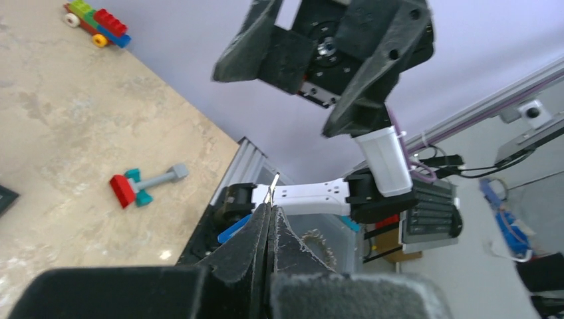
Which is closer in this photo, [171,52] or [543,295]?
[171,52]

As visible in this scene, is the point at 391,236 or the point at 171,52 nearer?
the point at 171,52

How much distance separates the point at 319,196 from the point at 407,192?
15.7 centimetres

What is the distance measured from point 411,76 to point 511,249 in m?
2.26

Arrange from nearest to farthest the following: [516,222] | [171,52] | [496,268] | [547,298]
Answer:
[171,52]
[547,298]
[496,268]
[516,222]

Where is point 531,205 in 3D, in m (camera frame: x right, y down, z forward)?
(2.043, 0.364, 2.352)

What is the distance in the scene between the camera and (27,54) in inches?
22.14

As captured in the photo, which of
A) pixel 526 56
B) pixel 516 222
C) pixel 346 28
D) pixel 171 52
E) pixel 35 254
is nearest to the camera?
pixel 346 28

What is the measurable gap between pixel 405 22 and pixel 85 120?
628 millimetres

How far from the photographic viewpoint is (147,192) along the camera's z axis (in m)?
0.60

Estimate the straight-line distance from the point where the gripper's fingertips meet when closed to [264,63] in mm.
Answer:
152

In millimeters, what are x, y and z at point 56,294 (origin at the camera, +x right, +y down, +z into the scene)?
(-26, 15, 32)

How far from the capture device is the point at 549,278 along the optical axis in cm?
189.0

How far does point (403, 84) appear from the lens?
27.27 inches

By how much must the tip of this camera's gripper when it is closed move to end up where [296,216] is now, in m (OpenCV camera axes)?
(0.041, 0.145, 0.742)

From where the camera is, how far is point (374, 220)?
54.7 centimetres

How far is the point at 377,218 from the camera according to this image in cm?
54.1

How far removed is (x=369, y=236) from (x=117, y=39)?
6.683 feet

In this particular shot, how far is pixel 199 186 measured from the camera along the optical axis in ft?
2.31

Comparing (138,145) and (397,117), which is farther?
(397,117)

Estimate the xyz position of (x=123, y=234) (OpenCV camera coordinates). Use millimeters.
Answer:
(-308, 137, 536)

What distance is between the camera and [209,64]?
754 millimetres

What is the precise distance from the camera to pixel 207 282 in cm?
3.9

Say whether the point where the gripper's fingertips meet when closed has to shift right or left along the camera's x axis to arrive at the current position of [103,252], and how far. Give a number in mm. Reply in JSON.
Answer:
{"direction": "left", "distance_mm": 315}

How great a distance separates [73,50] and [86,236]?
0.43m

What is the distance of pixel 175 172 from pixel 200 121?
212 mm

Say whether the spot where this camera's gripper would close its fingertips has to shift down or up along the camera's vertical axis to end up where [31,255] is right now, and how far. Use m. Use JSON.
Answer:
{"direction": "down", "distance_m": 0.119}
